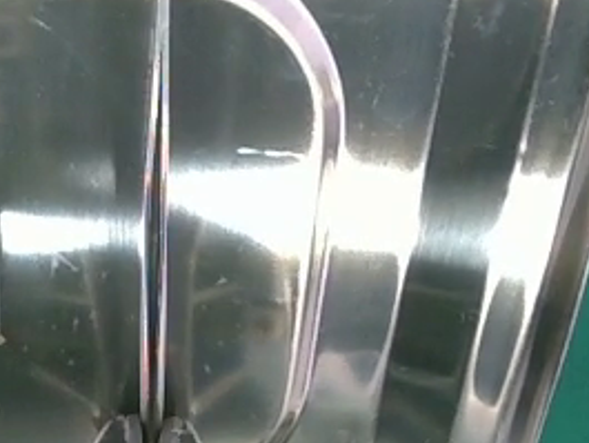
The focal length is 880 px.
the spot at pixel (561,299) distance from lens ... 14.5 centimeters
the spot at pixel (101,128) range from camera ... 12.7 centimeters
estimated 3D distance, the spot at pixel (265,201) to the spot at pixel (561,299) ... 5.0 centimeters
